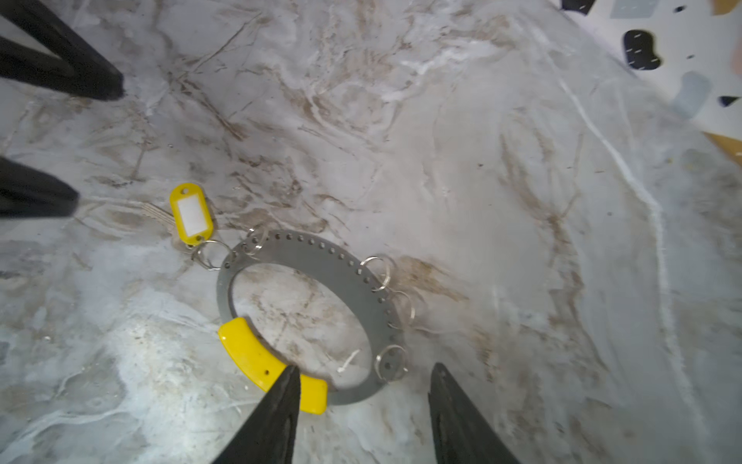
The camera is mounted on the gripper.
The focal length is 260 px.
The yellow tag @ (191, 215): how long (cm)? Approximately 4.6 cm.
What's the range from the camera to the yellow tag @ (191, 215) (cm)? Approximately 19.0 cm.
